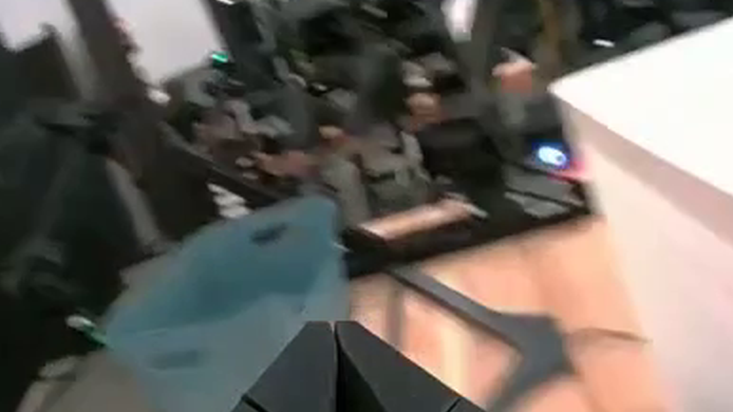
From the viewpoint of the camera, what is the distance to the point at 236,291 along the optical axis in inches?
29.37

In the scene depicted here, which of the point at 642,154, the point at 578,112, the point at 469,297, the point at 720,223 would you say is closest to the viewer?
the point at 720,223

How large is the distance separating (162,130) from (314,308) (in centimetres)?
33.1

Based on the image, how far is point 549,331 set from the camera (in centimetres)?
52.3

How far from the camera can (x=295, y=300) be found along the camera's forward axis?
51.1 cm

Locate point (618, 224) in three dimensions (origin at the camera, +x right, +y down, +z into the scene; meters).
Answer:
(0.134, 0.011, 0.353)

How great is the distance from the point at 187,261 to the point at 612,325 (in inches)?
17.27

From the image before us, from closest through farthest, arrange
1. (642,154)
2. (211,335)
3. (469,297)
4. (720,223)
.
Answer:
1. (720,223)
2. (642,154)
3. (211,335)
4. (469,297)

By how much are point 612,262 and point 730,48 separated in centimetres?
27.2

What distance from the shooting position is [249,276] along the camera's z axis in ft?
2.455

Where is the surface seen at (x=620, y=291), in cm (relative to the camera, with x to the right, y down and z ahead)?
(21.6, 7.5, 55.9)

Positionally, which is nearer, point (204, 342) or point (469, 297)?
point (204, 342)

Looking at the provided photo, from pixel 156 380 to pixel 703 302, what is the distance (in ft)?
1.378

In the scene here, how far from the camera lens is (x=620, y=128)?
278 millimetres

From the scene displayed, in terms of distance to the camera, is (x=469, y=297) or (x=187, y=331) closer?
(x=187, y=331)

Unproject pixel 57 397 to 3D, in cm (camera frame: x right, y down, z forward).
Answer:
(-147.8, 91.7, 272.9)

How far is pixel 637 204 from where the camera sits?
0.981 ft

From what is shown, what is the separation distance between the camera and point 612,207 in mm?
347

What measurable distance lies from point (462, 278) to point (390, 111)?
0.261 m

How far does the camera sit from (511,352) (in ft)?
1.718

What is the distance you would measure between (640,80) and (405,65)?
0.561 ft

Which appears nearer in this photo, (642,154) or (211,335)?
(642,154)

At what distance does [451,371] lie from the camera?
0.524 metres
